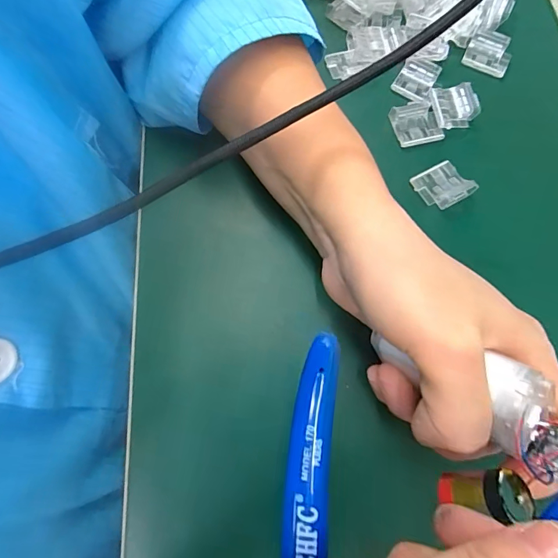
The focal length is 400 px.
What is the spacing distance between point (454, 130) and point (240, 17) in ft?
0.500

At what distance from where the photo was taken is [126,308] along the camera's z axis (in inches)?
9.47

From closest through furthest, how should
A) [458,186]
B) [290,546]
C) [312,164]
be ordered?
1. [290,546]
2. [312,164]
3. [458,186]

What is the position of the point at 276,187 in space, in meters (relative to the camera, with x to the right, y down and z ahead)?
(-0.002, -0.049, 0.201)

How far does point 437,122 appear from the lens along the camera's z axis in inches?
9.71

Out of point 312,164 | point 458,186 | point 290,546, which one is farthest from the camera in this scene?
point 458,186

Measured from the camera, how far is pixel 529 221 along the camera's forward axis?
0.244 m

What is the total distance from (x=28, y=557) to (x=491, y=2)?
0.408 metres

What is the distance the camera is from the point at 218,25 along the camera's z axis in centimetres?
17.2

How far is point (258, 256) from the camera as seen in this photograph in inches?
9.78

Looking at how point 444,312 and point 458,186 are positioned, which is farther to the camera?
point 458,186

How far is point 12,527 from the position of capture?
176 millimetres

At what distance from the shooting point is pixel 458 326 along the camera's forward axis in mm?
136

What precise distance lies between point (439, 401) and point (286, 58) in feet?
0.516

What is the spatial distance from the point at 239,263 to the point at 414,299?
13.3 cm

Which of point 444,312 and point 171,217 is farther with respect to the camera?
point 171,217

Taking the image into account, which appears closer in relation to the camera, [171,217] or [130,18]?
[130,18]

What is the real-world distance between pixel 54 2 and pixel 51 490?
0.705ft

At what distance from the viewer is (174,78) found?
7.26 inches

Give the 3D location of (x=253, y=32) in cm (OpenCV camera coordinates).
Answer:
(-1.2, -11.6, 17.0)

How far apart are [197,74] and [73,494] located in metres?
0.213

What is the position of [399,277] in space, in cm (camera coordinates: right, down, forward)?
(4.3, -0.2, 14.7)

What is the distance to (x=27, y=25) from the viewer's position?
5.60 inches
